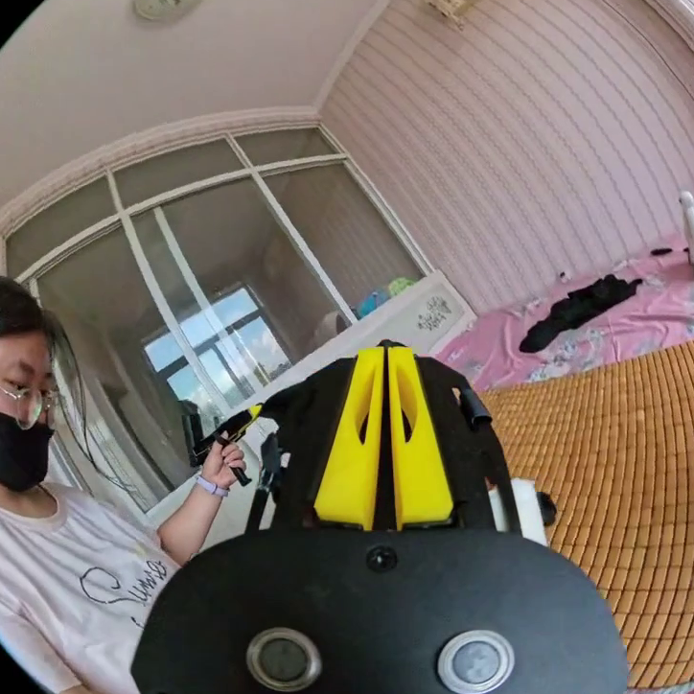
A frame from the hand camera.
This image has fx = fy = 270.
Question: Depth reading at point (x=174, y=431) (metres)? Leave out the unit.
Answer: 1.40

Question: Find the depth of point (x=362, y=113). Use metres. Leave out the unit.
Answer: 1.97

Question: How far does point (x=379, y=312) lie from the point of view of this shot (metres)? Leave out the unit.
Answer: 1.90

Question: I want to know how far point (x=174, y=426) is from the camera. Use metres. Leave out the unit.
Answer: 1.40

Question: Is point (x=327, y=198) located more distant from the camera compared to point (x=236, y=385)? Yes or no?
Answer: Yes

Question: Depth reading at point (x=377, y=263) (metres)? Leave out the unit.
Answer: 2.31

